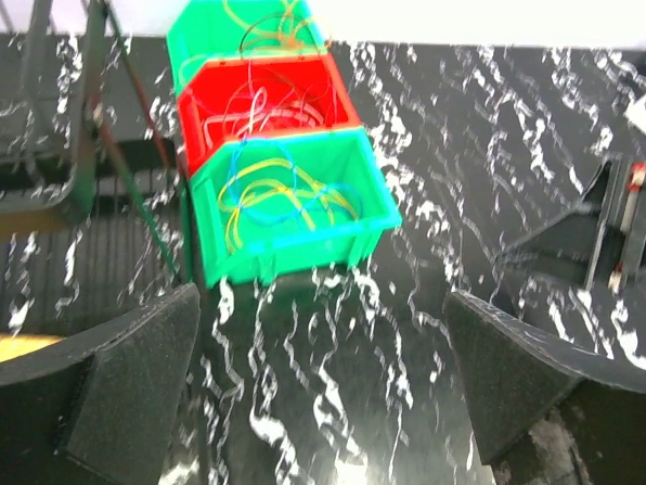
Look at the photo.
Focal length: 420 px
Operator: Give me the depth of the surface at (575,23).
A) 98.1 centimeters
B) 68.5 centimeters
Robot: B)
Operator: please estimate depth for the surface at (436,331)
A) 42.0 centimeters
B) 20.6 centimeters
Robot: A)
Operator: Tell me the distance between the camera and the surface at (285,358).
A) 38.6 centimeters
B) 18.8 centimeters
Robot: A)
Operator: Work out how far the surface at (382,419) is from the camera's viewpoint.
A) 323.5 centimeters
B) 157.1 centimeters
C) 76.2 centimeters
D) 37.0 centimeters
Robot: D)
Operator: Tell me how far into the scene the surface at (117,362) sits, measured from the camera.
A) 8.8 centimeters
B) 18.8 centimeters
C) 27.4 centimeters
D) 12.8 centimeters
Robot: A)
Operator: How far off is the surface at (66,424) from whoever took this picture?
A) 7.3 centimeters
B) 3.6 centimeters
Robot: A)
